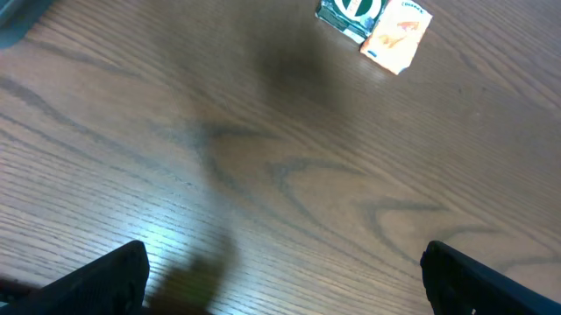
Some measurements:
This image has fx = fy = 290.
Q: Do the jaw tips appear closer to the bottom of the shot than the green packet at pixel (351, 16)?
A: Yes.
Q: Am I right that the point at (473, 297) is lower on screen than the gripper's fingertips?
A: Yes.
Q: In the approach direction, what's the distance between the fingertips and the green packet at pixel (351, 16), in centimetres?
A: 25.6 centimetres in the pointing direction.
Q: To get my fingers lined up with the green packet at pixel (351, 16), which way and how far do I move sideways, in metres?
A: 0.072 metres right.
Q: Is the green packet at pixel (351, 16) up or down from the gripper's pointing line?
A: You'd move up.
